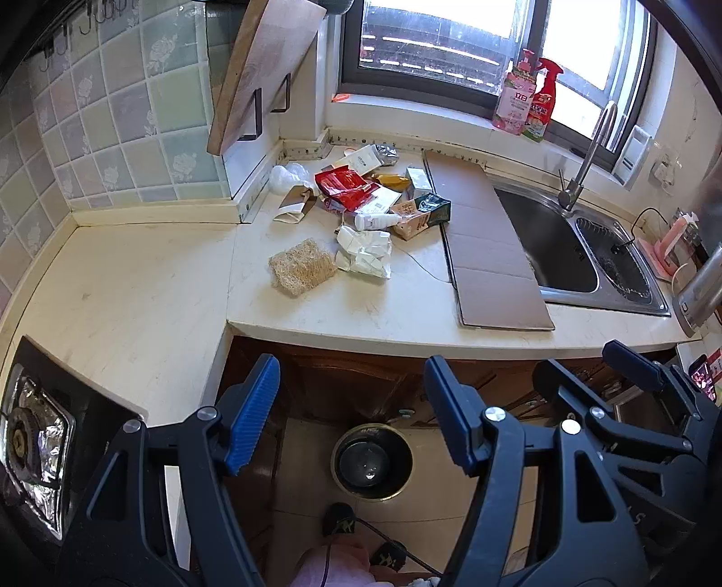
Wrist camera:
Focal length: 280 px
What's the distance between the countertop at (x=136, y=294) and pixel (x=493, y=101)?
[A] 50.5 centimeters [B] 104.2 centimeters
B
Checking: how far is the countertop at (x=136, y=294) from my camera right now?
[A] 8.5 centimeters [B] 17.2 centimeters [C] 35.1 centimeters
C
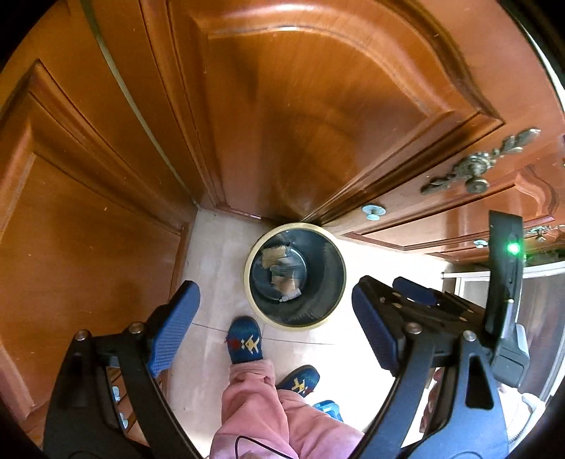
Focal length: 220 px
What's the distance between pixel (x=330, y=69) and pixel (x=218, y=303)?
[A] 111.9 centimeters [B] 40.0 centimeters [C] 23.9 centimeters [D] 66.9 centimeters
D
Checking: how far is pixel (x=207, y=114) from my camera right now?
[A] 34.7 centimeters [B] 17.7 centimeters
B
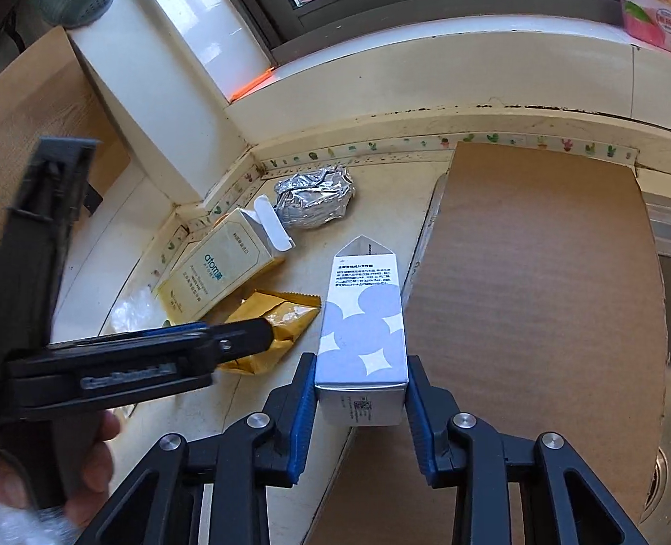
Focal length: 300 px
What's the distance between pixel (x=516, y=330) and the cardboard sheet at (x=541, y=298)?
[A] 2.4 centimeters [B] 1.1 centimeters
A
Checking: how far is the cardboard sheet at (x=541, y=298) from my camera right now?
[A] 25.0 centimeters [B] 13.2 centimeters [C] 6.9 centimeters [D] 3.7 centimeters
B
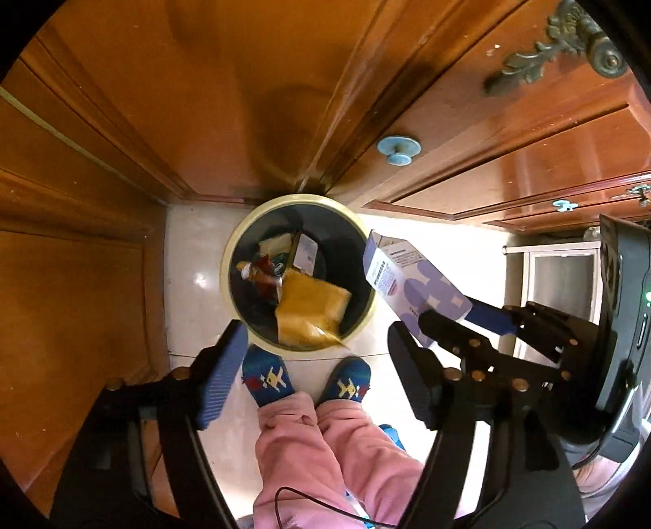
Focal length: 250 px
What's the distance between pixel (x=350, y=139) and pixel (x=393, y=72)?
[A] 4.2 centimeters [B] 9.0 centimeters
B
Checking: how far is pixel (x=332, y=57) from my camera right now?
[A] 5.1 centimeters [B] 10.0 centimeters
B
